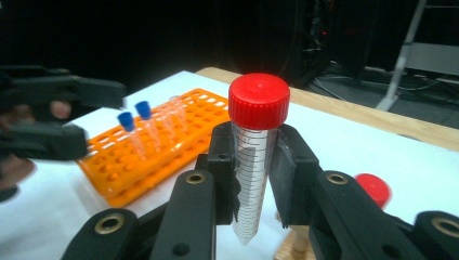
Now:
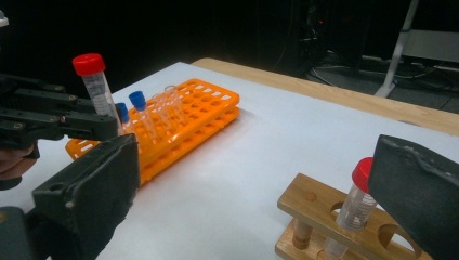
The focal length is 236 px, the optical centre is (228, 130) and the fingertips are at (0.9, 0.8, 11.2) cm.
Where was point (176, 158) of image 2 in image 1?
[179, 166]
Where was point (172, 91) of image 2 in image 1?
[176, 100]
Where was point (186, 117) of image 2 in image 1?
[190, 126]
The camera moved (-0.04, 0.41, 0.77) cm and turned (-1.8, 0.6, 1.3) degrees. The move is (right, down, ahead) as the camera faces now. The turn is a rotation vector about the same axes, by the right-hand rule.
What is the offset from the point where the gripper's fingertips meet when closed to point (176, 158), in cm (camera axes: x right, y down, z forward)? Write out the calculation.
In image 1: (179, 166)
Lens distortion: small
Corrected for the turn = (179, 166) rotated by (1.8, -0.6, -1.3) degrees = (177, 160)
Parallax in y = 160 − 158 = 2 px, too small to triangulate
Estimated depth ≈ 32.9 cm
Right of the camera = (x − centre x) × depth ÷ focal length = (176 − 228) × 32.9 ÷ 236 = -7.2 cm
Down from the camera = (y − centre y) × depth ÷ focal length = (158 − 130) × 32.9 ÷ 236 = 3.9 cm
From the fingertips = (right, down, depth) − fingertips = (-7.2, 3.9, 32.9) − (0.9, 0.8, 11.2) = (-8.1, 3.1, 21.7) cm
Would the fingertips close on that exact spot? no
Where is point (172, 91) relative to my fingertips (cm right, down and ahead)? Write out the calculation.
In image 1: (176, 100)
Lens distortion: small
Corrected for the turn = (176, 100) rotated by (1.8, -0.6, -1.3) degrees = (172, 94)
Parallax in y = 94 − 91 = 3 px, too small to triangulate
Estimated depth ≈ 29.9 cm
Right of the camera = (x − centre x) × depth ÷ focal length = (172 − 228) × 29.9 ÷ 236 = -7.1 cm
Down from the camera = (y − centre y) × depth ÷ focal length = (91 − 130) × 29.9 ÷ 236 = -4.9 cm
From the fingertips = (right, down, depth) − fingertips = (-7.1, -4.9, 29.9) − (0.9, 0.8, 11.2) = (-8.0, -5.7, 18.7) cm
Would the fingertips close on that exact spot? no
